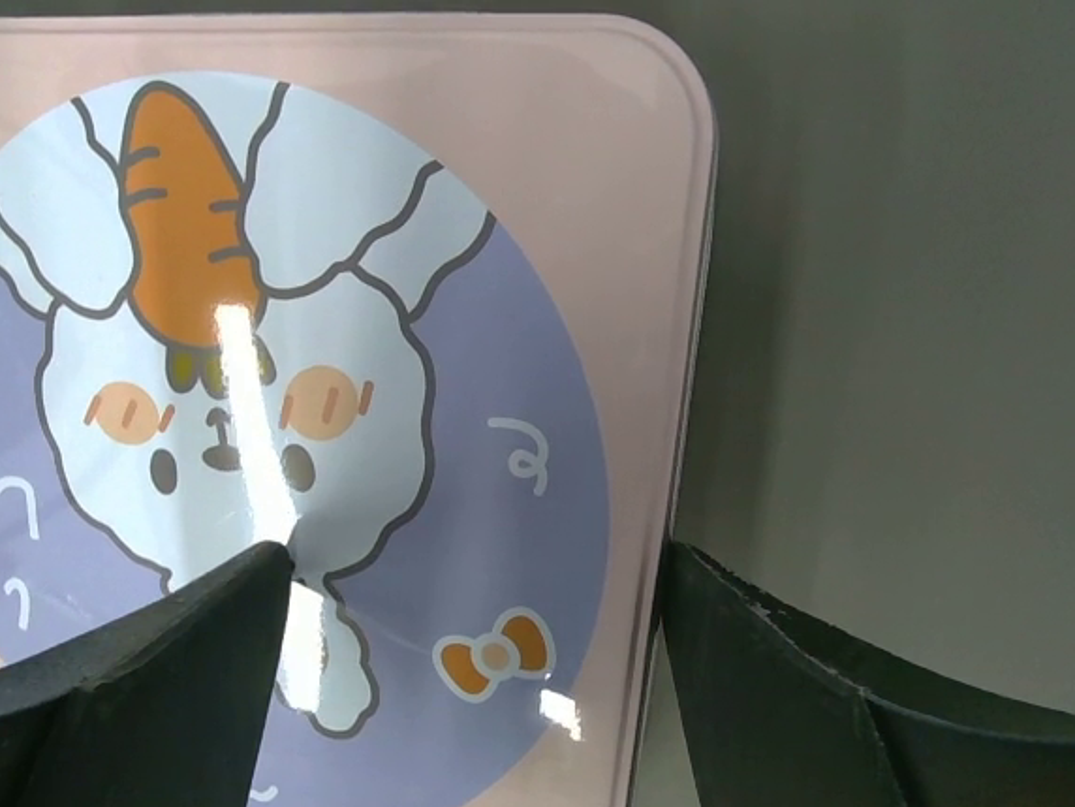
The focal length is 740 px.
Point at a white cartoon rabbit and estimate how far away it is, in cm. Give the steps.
Pixel: (226, 245)
Edges: (143, 561), (260, 80)
Apparent size = sqrt((260 - 143)^2 + (561 - 80)^2) = 495 px
Physical size ≈ 10.0 cm
Depth = focal length * physical size / apparent size = 740 * 10.0 / 495 = 14.9 cm
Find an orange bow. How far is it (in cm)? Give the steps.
Pixel: (519, 648)
Edges: (442, 678), (550, 634)
Apparent size = sqrt((550 - 442)^2 + (678 - 634)^2) = 117 px
Physical size ≈ 2.3 cm
Depth = focal length * physical size / apparent size = 740 * 2.3 / 117 = 14.5 cm
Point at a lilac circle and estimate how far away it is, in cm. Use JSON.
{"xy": [489, 546], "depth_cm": 13.6}
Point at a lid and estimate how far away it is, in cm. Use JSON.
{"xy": [335, 286], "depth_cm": 13.3}
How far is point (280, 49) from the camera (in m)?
0.13
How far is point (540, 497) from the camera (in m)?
0.13
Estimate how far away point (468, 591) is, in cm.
13.9
